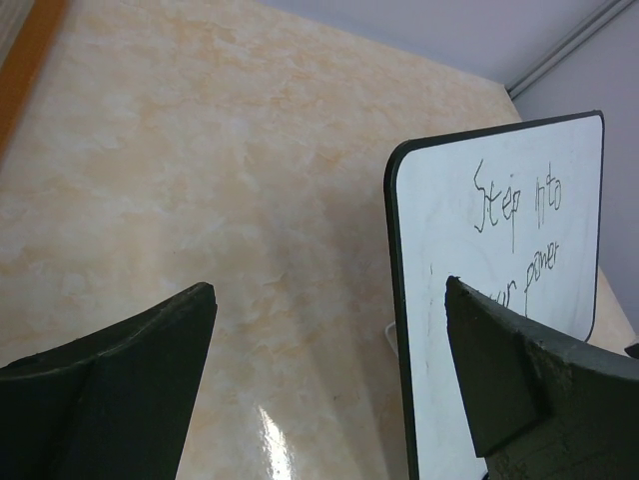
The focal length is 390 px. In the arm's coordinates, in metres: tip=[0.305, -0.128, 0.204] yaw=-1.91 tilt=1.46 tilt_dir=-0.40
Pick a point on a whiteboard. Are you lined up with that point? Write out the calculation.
Whiteboard: at (493, 207)
Where the gripper would land if lowered straight down: (205, 384)
Gap right in the image: about 0.157 m
Gap up in the image: about 0.117 m
Image right, in the arm's axes = (cos(yaw), sin(yaw)) = (cos(-1.91), sin(-1.91)) = (-0.333, -0.943)
Image up, in the arm's axes = (-sin(yaw), cos(yaw)) = (0.943, -0.333)
Move = gap right * image right + gap up * image up = 0.157 * (-0.333, -0.943) + 0.117 * (0.943, -0.333) = (0.058, -0.187) m
New position = tip + move = (0.305, -0.128) + (0.058, -0.187) = (0.363, -0.315) m
Distance to move = sqrt(0.058^2 + (-0.187)^2) = 0.196 m
Lined up (within 0.02 m)? 0.196 >= 0.02, so no
